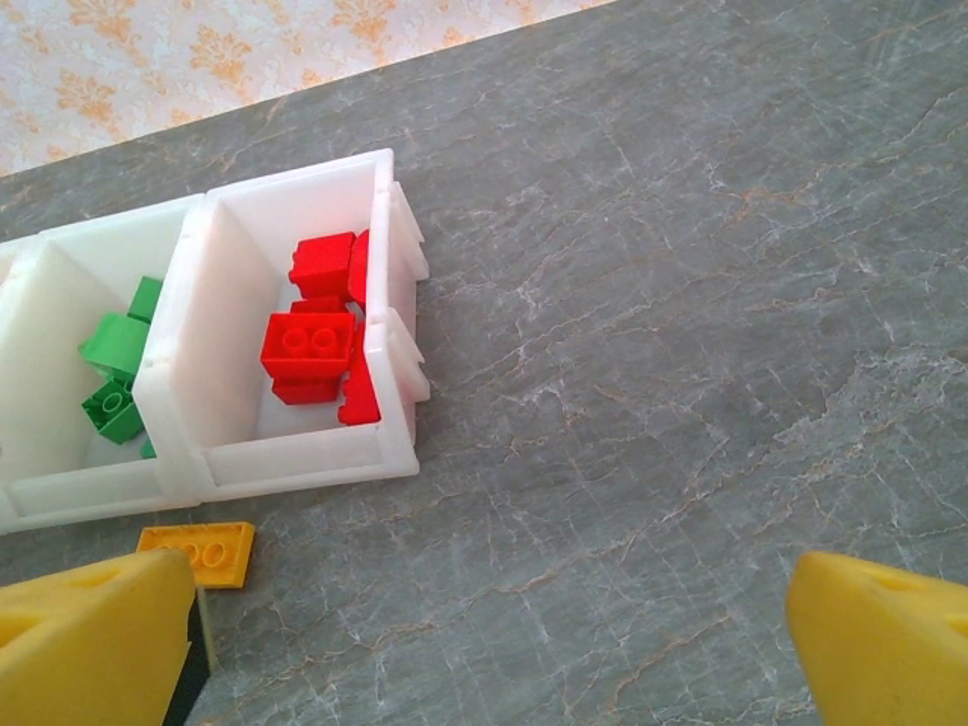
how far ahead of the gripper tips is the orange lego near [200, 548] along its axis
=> 16.5 centimetres
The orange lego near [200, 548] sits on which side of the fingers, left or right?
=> Left
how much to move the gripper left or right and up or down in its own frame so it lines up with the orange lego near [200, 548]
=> Left: 15.3 centimetres and down: 15.3 centimetres
